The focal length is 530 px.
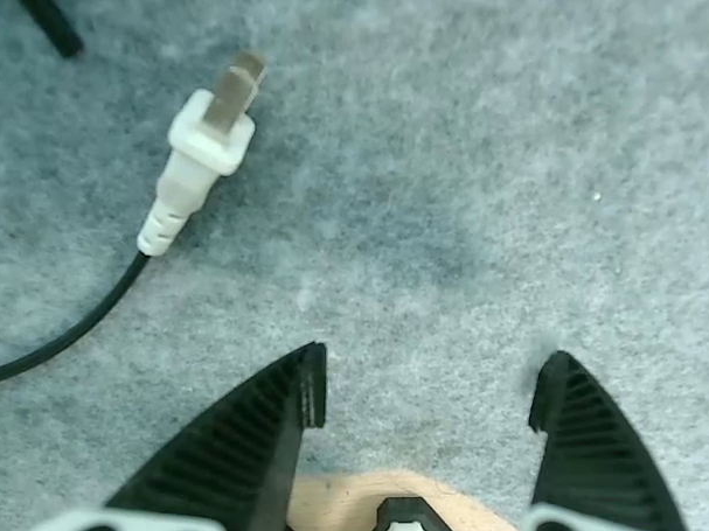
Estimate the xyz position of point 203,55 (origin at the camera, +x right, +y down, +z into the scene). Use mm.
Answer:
(-32, -45, 114)

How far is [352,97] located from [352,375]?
78mm

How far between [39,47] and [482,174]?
0.10 m

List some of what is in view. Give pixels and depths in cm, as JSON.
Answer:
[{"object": "white two-prong plug", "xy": [206, 134], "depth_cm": 10.3}]

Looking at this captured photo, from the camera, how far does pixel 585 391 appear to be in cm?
10.7

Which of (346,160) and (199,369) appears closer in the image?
(346,160)

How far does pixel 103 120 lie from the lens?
0.401 feet

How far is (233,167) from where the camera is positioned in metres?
0.11

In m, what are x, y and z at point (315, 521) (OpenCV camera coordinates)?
(-0.013, 0.089, 0.185)

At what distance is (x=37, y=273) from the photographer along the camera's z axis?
143 millimetres

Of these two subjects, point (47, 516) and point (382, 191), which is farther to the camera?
point (47, 516)

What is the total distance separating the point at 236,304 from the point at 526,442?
0.319ft

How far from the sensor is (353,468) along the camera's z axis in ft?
0.56

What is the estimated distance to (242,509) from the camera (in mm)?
79

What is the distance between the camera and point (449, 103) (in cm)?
11.6

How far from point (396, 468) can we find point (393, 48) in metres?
0.13

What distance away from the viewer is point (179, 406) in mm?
163

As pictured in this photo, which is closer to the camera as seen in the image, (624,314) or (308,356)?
(308,356)
